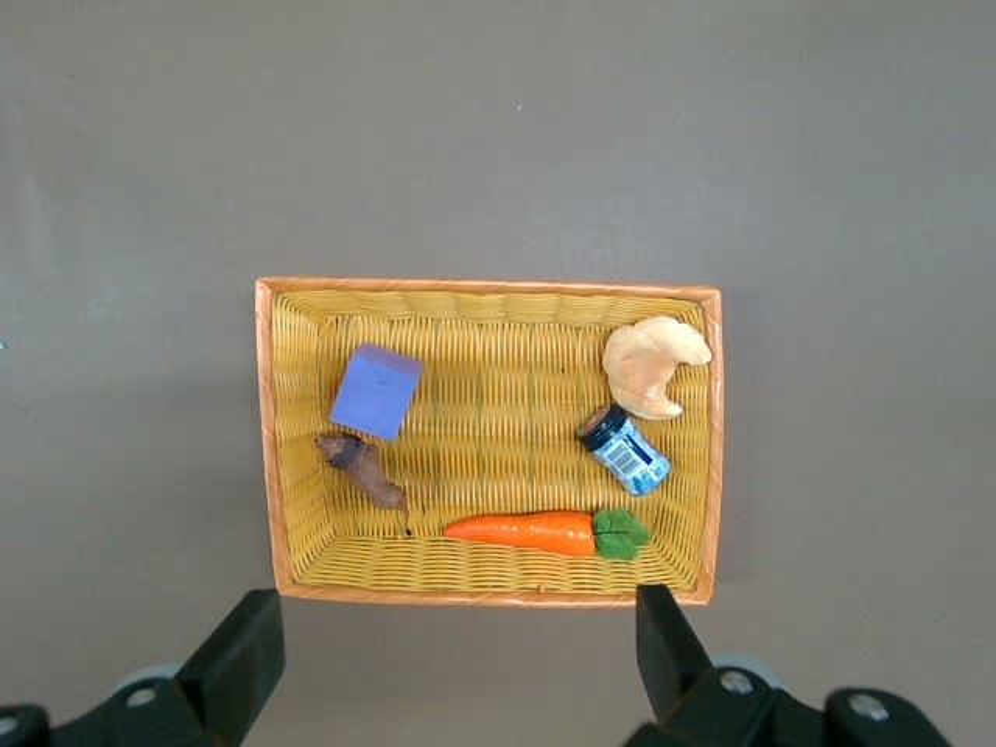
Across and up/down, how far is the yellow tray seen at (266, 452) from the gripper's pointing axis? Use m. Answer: Left: 0.187 m, down: 0.046 m
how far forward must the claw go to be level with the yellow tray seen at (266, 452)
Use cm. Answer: Approx. 35.0 cm
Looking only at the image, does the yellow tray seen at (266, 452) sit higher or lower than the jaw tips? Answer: Higher
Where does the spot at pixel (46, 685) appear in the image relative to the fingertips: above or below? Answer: Below
